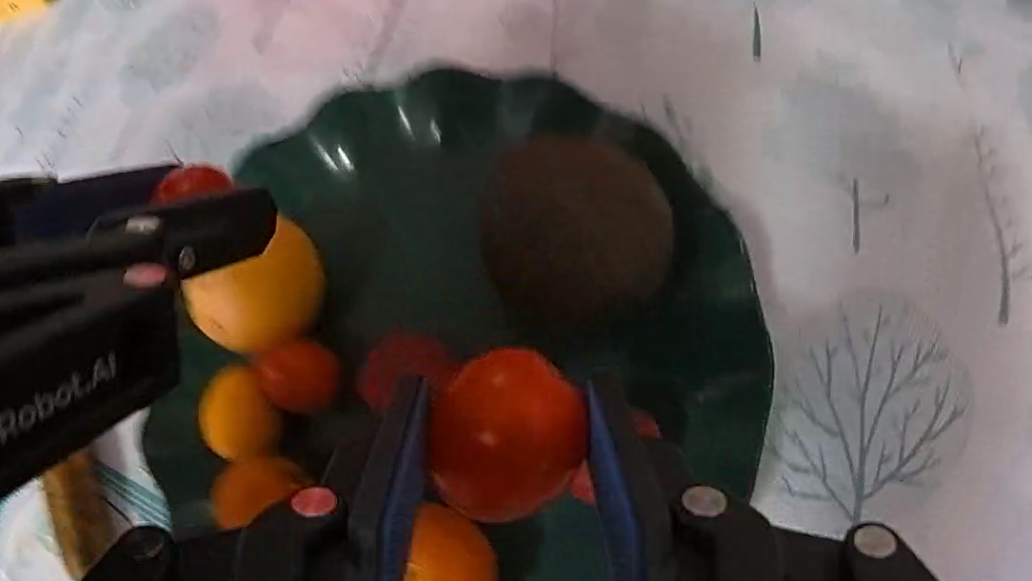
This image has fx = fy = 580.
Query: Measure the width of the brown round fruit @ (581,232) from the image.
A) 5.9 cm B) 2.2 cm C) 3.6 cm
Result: A) 5.9 cm
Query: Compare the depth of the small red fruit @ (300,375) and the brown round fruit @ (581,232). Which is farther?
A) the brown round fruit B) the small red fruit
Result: B) the small red fruit
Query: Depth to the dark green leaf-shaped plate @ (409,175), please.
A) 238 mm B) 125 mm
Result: A) 238 mm
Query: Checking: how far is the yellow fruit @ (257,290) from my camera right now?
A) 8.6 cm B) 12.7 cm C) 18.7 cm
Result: C) 18.7 cm
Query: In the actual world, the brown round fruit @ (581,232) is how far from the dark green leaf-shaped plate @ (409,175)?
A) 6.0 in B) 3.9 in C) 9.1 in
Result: B) 3.9 in
